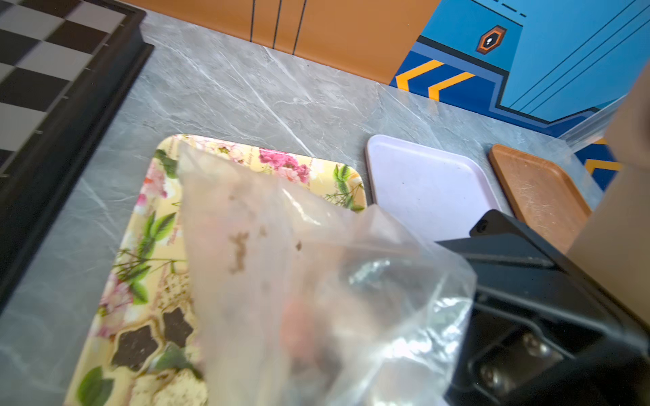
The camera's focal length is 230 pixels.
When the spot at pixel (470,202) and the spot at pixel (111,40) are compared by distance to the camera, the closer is the spot at pixel (111,40).
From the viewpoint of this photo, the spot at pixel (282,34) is three hundred seventy-seven millimetres away.
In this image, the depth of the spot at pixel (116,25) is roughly two hundred thirty millimetres.
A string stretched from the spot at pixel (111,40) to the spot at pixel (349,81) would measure three hundred twelve millimetres.
